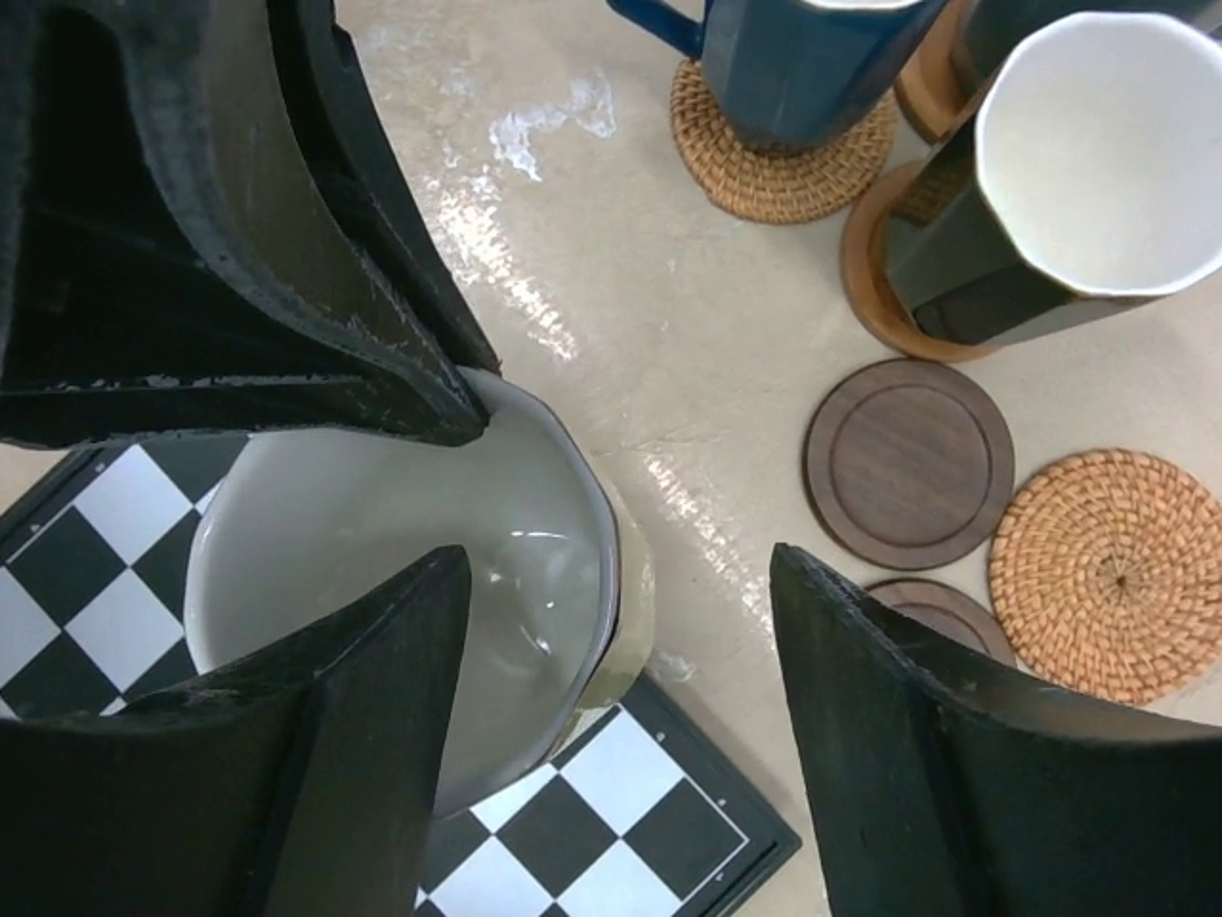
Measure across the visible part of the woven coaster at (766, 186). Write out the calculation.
True size: about 9.2 cm
Opposite edges: (672, 133), (881, 167)
Size in pixels = sqrt((881 - 672)^2 + (167 - 133)^2) = 212 px
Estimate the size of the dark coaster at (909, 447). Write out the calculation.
True size: about 8.7 cm
Opposite edges: (909, 362), (909, 568)
Size in pixels = 568 - 362 = 206 px
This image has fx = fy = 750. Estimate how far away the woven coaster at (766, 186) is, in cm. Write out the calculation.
Depth = focal length * true size / size in pixels = 750 * 9.2 / 212 = 32.5 cm
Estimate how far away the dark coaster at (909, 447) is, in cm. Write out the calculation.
Depth = focal length * true size / size in pixels = 750 * 8.7 / 206 = 31.7 cm
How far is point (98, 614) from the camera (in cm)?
30.1
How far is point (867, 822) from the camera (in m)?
0.091
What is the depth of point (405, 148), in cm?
33.0
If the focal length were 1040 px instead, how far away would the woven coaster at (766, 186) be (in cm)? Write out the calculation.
Depth = focal length * true size / size in pixels = 1040 * 9.2 / 212 = 45.1 cm
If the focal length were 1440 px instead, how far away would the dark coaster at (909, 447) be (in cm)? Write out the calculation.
Depth = focal length * true size / size in pixels = 1440 * 8.7 / 206 = 60.8 cm
